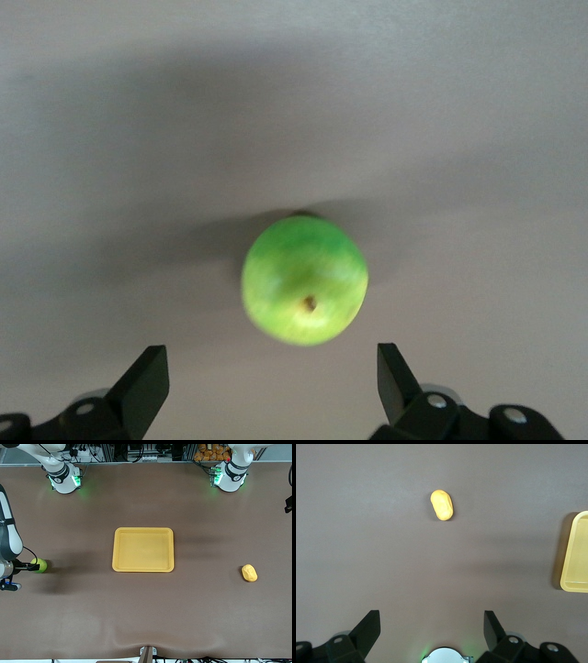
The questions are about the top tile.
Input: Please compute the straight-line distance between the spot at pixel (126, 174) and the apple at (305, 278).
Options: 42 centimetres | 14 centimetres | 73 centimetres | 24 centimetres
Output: 14 centimetres
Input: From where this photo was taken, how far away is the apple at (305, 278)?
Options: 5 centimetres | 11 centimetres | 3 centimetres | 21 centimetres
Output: 21 centimetres
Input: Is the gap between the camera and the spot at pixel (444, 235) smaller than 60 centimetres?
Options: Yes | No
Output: Yes
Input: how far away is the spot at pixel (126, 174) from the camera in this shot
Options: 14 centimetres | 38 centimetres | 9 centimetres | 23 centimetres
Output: 23 centimetres
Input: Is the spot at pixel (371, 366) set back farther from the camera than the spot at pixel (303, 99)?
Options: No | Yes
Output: Yes
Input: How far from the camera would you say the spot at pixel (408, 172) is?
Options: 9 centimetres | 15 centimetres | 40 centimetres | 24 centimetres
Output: 24 centimetres
